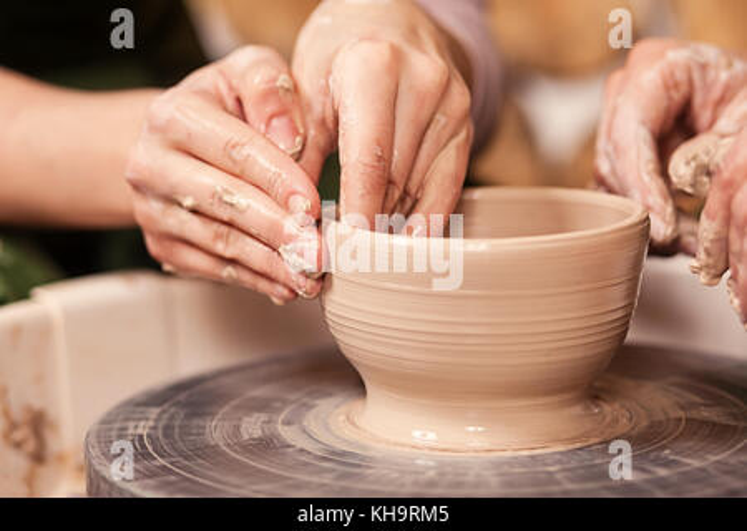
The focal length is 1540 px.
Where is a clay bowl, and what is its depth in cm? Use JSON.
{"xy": [492, 324], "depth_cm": 67.3}
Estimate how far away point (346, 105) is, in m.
0.723
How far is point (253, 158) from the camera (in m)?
0.731
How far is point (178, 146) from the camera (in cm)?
77.4
